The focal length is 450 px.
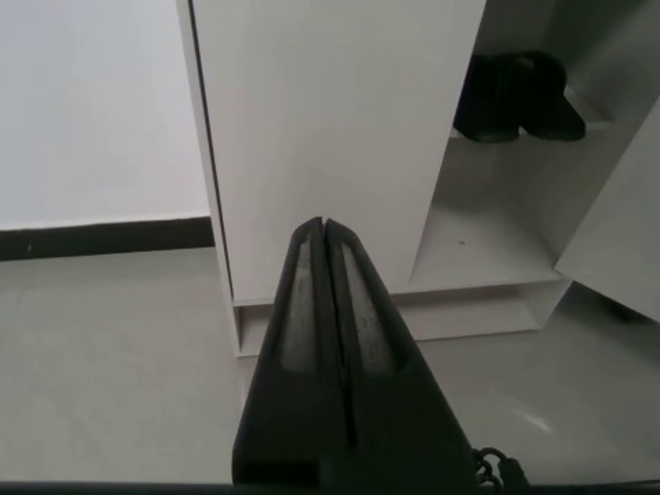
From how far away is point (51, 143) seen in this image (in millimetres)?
681

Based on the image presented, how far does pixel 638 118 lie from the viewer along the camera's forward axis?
1.811 feet

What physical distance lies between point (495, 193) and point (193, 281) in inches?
22.19

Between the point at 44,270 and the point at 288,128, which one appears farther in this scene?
the point at 44,270

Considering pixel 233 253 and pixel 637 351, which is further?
pixel 637 351

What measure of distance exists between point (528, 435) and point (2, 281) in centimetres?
92.8

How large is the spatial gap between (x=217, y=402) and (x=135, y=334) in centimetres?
19.2

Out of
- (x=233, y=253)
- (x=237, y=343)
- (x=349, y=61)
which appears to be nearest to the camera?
(x=349, y=61)

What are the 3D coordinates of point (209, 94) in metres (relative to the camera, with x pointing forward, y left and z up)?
(0.389, 0.107, 0.135)

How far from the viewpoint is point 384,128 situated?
458mm

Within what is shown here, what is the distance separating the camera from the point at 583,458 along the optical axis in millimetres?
662

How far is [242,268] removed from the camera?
0.549m

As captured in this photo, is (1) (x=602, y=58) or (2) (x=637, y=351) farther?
(2) (x=637, y=351)

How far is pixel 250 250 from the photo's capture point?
0.532m

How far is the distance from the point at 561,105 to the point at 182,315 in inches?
25.28

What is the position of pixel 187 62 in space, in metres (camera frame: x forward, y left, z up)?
(0.365, 0.119, 0.153)

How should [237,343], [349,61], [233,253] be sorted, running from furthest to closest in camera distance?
[237,343] → [233,253] → [349,61]

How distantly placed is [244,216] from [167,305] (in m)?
0.368

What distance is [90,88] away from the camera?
0.636m

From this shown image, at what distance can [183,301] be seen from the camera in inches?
30.72

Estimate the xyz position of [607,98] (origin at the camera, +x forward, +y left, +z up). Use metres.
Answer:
(0.603, -0.346, 0.188)

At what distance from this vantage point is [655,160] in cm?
54.2

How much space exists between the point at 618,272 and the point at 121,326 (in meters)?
0.753
